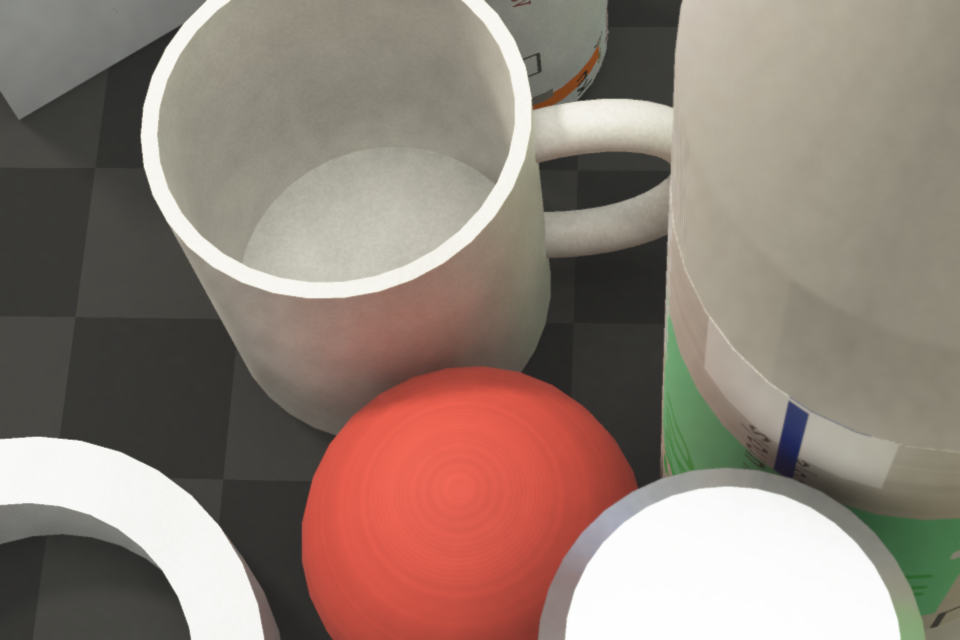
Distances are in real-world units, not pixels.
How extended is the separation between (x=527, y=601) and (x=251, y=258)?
0.12 m

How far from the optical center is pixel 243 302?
1.150 feet

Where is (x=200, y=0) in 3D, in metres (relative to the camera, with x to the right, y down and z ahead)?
(-0.067, -0.076, 0.450)

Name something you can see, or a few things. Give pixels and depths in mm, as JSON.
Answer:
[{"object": "mug", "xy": [375, 189], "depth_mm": 430}]

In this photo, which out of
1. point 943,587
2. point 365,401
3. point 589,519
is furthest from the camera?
point 365,401

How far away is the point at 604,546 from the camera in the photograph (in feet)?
0.86

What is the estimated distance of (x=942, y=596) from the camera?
1.058 feet

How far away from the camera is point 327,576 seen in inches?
13.69

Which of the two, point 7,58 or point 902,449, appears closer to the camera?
point 902,449

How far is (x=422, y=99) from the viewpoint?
0.41 m

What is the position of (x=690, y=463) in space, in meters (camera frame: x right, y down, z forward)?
(0.036, 0.024, 0.320)

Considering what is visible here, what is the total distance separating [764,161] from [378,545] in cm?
14.7

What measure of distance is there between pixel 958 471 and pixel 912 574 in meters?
0.06

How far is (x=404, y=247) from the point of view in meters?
0.42

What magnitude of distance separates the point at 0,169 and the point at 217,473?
0.09 metres

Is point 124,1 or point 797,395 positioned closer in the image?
point 797,395

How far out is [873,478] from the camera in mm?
262

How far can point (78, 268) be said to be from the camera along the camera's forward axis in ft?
1.42
